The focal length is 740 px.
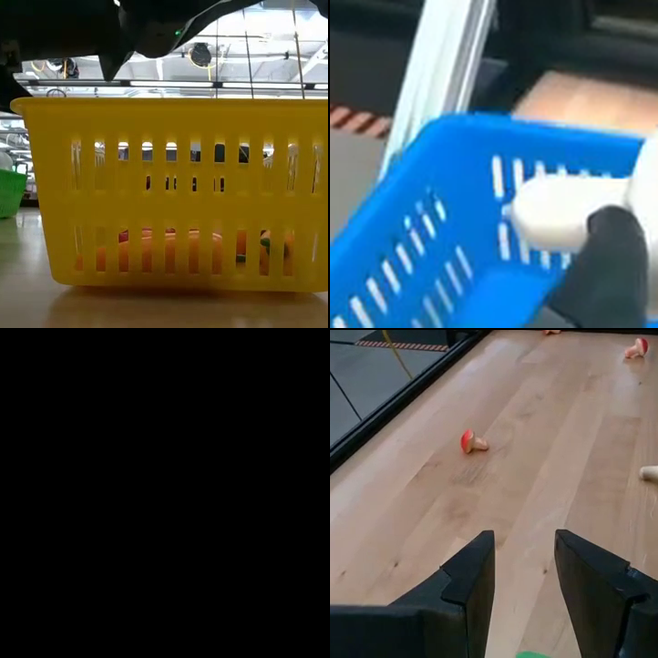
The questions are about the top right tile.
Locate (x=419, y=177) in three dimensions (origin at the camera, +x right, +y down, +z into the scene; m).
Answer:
(-0.020, 0.004, 0.214)

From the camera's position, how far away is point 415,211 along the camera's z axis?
0.213m

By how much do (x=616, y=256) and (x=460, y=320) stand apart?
0.488ft

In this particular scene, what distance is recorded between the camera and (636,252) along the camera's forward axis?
89 mm

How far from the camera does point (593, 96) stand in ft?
1.058

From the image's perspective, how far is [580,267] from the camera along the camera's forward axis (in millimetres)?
84

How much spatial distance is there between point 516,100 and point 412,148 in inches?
4.78

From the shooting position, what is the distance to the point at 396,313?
0.675ft

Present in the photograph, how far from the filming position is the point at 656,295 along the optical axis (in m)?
0.096

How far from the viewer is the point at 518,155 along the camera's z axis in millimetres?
221

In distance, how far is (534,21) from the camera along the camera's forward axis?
328mm

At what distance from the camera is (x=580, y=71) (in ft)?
1.090

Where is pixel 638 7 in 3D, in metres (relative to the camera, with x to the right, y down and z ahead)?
(0.071, -0.076, 0.346)

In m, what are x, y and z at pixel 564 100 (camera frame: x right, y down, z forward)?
(0.032, -0.028, 0.324)
